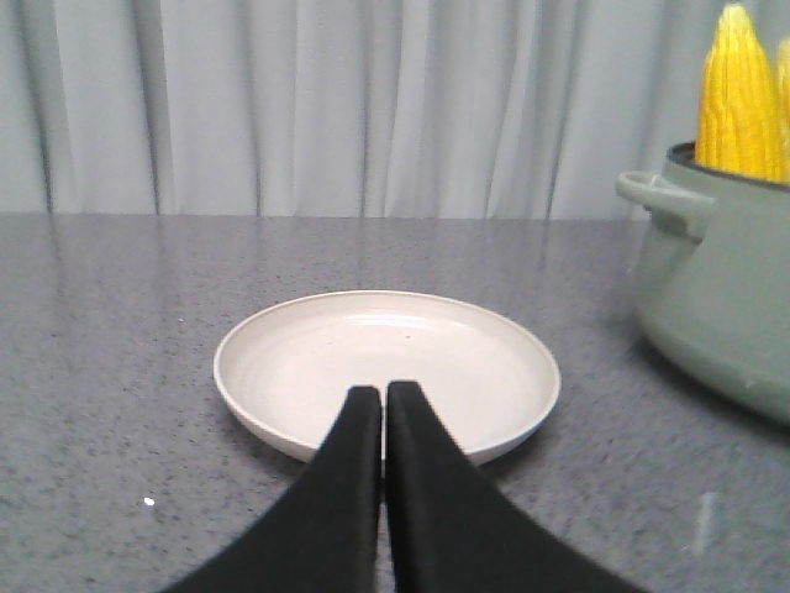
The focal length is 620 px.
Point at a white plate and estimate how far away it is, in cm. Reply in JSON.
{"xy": [289, 363], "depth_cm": 38.3}
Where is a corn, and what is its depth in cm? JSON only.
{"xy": [738, 138], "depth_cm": 38.4}
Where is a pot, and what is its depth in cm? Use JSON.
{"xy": [711, 272], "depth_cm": 35.0}
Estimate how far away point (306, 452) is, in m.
0.28
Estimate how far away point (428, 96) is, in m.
0.72
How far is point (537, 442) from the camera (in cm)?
33.1
